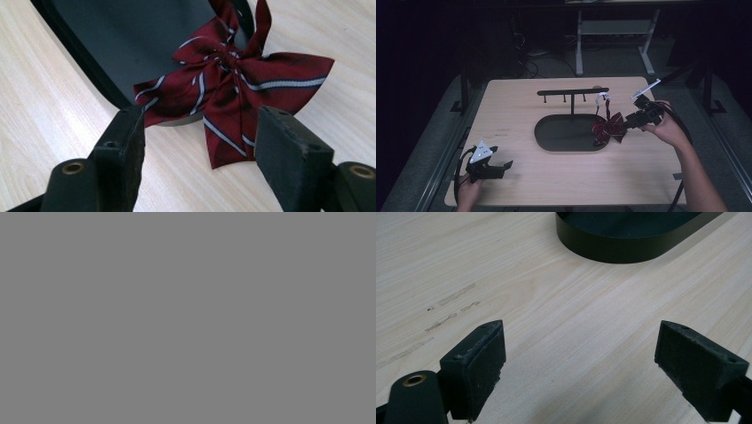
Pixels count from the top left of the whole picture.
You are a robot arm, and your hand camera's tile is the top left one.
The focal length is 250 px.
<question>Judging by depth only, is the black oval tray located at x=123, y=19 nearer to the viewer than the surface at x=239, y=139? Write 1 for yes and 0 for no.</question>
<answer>0</answer>
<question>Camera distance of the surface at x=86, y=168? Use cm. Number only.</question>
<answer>6.6</answer>
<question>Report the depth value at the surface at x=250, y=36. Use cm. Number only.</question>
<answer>23.7</answer>
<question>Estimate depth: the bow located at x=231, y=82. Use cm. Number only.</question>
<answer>19.4</answer>
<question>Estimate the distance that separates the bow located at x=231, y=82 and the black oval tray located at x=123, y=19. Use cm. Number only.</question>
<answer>14.7</answer>
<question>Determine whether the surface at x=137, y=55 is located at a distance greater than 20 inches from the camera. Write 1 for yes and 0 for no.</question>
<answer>0</answer>
